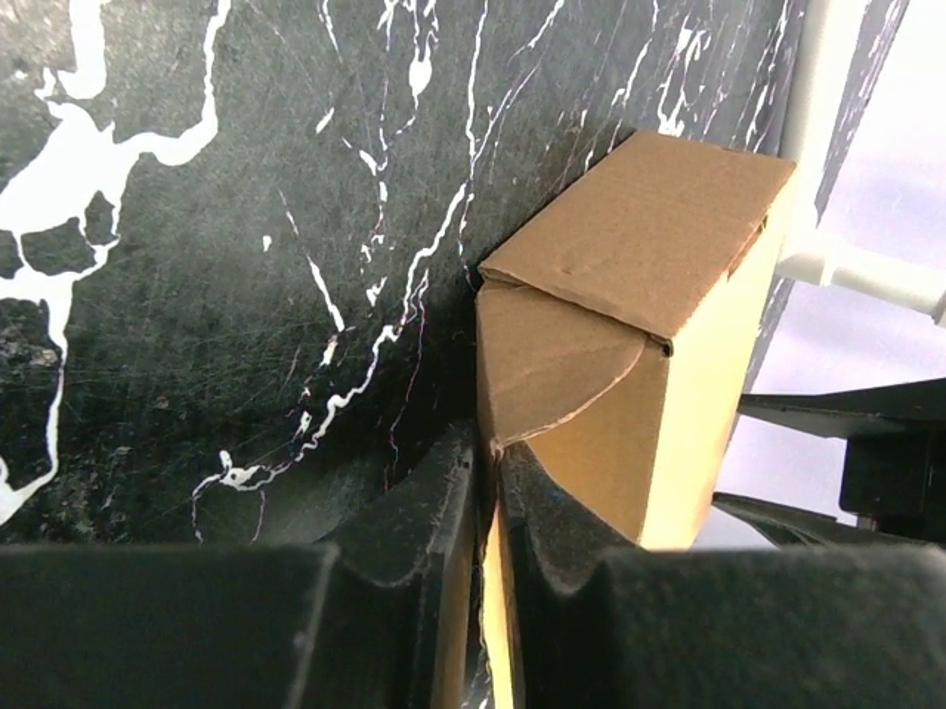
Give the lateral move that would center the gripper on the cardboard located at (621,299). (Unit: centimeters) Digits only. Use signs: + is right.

3.1

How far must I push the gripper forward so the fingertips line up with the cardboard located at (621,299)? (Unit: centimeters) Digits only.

2.0

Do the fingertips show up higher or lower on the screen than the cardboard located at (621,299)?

lower

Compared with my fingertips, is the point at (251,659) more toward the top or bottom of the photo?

bottom

